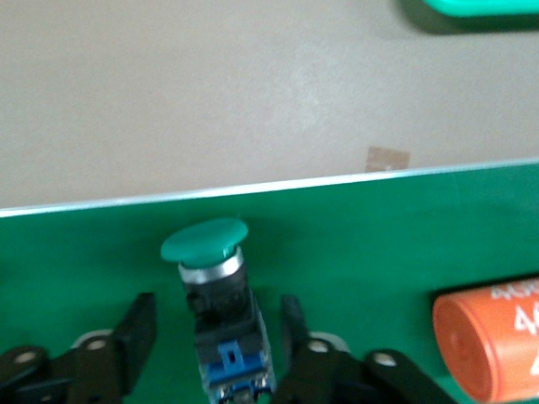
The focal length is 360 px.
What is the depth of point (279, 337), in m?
0.181
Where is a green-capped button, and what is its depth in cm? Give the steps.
Location: (203, 245)
Endpoints: (163, 259), (247, 230)
Size in the image = √((247 − 163)² + (259 − 230)²) = 89 px
Real size ≈ 4.0 cm
Depth = focal length × real size ÷ size in the image = 360 × 4.0 ÷ 89 = 16.2 cm
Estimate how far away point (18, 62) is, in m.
0.241
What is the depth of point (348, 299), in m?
0.179
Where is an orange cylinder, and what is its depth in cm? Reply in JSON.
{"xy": [486, 327], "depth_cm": 15.1}
